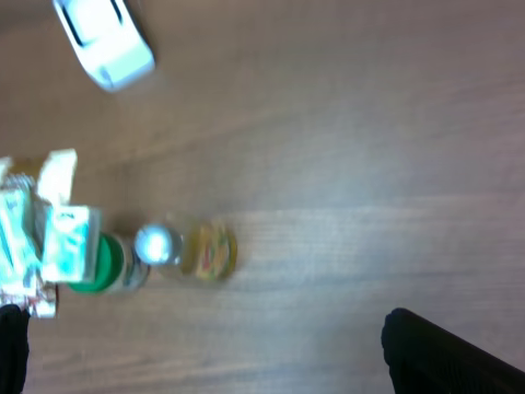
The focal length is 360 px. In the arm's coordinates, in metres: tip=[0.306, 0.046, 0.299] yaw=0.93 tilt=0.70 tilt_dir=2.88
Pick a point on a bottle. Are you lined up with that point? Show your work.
Bottle: pixel (187, 245)
Where the gripper would land, going straight down: (300, 287)
Error right in the image: about -0.079 m
Error up in the image: about 0.036 m
Image right, in the arm's axes = (cos(yaw), sin(yaw)) = (cos(0.93), sin(0.93)) = (0.598, 0.802)
Image up, in the arm's axes = (-sin(yaw), cos(yaw)) = (-0.802, 0.598)
Move = error right * image right + error up * image up = -0.079 * (0.598, 0.802) + 0.036 * (-0.802, 0.598) = (-0.076, -0.042) m
Target = tip + move = (0.306, 0.046) + (-0.076, -0.042) = (0.230, 0.004) m
Distance to move = sqrt((-0.076)^2 + (-0.042)^2) = 0.087 m
Lined up (within 0.02 m)? 0.087 >= 0.02, so no
